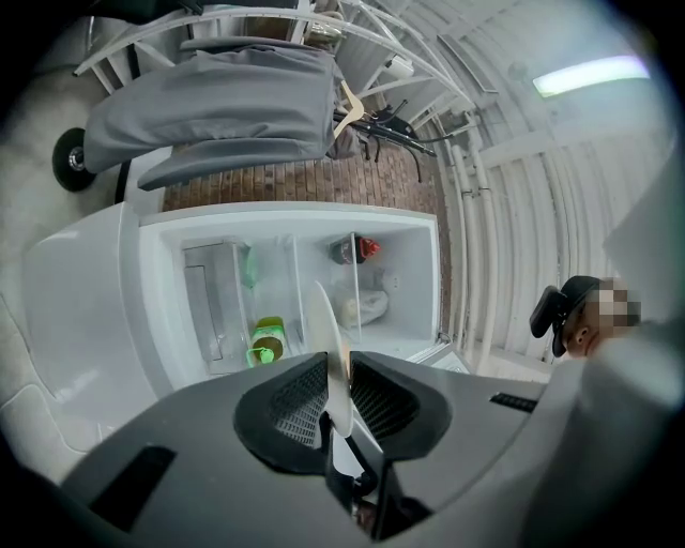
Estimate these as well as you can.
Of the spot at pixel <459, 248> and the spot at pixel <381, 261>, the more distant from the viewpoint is the spot at pixel <459, 248>.
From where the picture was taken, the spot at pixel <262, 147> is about 37.9cm away.
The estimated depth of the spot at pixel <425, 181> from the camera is 131.4cm.
